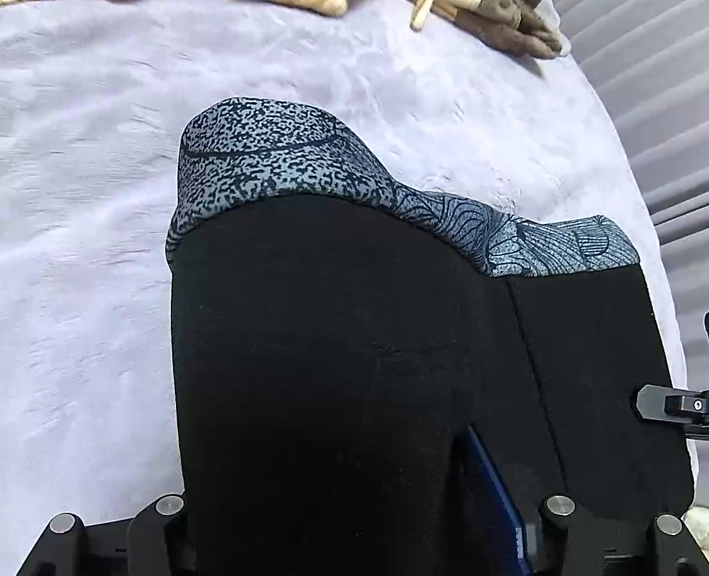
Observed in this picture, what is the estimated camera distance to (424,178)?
0.258 metres

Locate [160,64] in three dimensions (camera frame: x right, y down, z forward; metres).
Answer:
(-0.125, -0.147, 0.199)

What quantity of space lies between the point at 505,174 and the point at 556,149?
151mm

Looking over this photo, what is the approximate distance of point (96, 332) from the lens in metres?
0.152

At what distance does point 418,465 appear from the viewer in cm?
10.3

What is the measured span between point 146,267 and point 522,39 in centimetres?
57.8

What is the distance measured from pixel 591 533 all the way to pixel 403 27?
0.455 meters

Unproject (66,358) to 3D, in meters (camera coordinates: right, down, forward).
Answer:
(-0.133, 0.029, 0.141)

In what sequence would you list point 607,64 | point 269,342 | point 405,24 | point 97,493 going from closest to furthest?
point 269,342 < point 97,493 < point 405,24 < point 607,64

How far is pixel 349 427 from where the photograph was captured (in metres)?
0.097

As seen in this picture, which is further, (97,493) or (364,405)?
(97,493)

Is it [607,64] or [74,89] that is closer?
[74,89]

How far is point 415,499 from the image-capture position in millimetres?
101

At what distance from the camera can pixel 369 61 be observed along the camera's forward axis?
293 millimetres

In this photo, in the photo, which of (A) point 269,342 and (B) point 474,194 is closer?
(A) point 269,342

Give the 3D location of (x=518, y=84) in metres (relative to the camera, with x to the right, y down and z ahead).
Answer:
(0.215, -0.277, 0.436)

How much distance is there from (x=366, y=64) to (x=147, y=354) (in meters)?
0.272

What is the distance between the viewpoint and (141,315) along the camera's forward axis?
0.544 feet

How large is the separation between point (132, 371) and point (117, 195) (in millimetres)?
90

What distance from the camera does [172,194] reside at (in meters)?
0.186

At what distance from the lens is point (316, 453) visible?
0.093 metres

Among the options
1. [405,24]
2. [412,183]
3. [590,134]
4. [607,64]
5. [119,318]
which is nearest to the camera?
[119,318]

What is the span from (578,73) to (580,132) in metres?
0.338
